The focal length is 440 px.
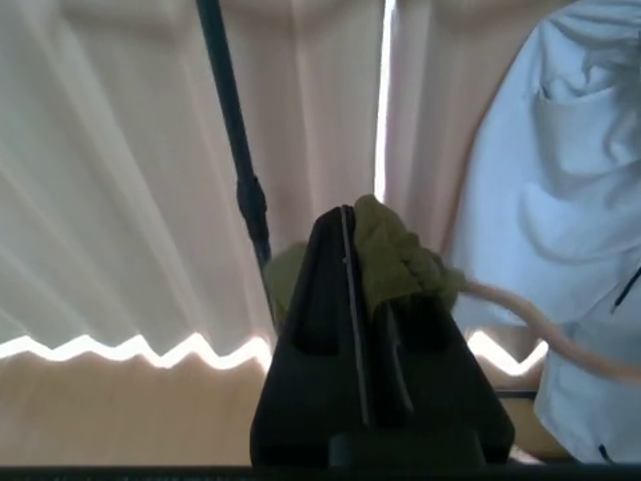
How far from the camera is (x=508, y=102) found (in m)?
0.573

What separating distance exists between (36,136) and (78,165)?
7.5 centimetres

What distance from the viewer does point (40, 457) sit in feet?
3.857

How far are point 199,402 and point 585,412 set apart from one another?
961 mm

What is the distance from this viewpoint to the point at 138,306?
44.76 inches

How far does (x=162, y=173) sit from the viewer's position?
0.747m

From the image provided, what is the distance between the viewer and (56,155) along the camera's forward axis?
737 millimetres

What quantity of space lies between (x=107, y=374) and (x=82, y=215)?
676mm

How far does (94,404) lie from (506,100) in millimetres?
1322

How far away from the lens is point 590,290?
0.601 meters

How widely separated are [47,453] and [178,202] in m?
0.906

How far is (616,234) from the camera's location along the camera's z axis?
54.4 centimetres

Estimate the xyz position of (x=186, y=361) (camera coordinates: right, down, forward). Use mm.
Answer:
(-411, 369, 1321)

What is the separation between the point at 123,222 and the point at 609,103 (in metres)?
0.834

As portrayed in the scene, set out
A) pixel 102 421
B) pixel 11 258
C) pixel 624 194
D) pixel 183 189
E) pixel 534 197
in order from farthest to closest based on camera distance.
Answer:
pixel 102 421 → pixel 11 258 → pixel 183 189 → pixel 534 197 → pixel 624 194

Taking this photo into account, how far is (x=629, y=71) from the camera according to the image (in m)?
0.446

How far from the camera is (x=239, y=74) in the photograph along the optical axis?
1.963ft

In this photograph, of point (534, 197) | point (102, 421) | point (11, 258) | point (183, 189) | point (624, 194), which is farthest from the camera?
point (102, 421)

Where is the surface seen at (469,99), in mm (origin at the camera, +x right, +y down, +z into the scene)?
(219, -208, 642)

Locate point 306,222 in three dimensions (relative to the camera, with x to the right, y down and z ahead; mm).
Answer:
(-30, -36, 890)

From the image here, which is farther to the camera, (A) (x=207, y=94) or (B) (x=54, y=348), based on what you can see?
(B) (x=54, y=348)

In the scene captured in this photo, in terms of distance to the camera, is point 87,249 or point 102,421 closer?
point 87,249

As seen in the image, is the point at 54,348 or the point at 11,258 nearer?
the point at 11,258
